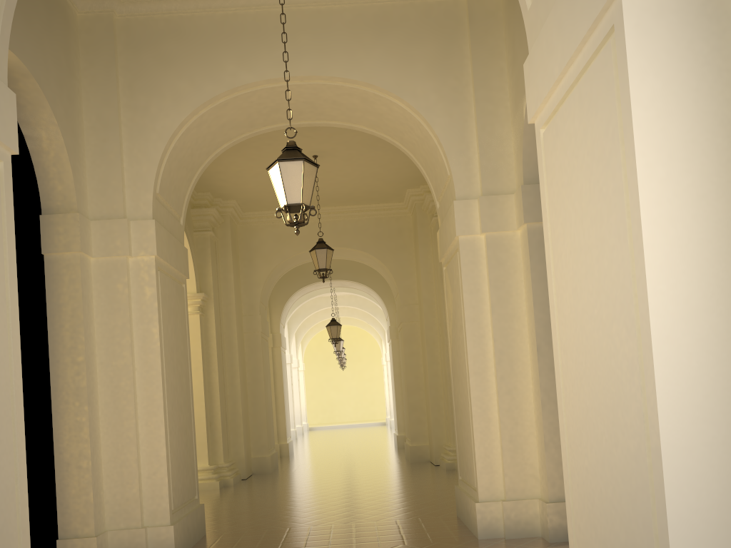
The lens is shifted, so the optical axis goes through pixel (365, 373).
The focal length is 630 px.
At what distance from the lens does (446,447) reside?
1424cm

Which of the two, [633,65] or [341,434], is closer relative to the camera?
[633,65]

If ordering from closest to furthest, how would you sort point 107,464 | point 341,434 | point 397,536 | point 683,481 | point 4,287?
point 683,481 < point 4,287 < point 107,464 < point 397,536 < point 341,434

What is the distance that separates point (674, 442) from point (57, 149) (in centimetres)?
674

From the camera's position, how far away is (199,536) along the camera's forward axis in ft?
27.3

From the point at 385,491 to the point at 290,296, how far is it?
10.6 metres

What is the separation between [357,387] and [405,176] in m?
29.1

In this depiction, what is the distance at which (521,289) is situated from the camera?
24.1ft

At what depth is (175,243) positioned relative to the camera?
8.20 meters

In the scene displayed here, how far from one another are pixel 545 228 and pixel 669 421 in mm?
1852

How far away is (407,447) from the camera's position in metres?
16.4

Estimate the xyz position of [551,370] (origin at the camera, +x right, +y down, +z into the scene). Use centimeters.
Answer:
(208, -3, 700)

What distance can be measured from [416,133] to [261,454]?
386 inches

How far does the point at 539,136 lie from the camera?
4267 mm

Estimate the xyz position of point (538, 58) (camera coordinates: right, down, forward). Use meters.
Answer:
(1.13, -2.05, 4.07)

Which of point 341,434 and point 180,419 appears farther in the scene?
point 341,434

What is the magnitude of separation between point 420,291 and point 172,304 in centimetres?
843

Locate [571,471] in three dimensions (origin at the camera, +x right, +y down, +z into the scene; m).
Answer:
(1.35, 0.64, 4.09)

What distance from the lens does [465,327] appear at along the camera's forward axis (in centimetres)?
740

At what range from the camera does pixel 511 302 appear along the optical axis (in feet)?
24.0

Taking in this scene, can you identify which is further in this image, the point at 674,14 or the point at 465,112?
the point at 465,112

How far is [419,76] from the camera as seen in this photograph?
7506 millimetres

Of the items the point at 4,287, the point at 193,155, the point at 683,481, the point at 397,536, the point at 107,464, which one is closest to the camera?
the point at 683,481
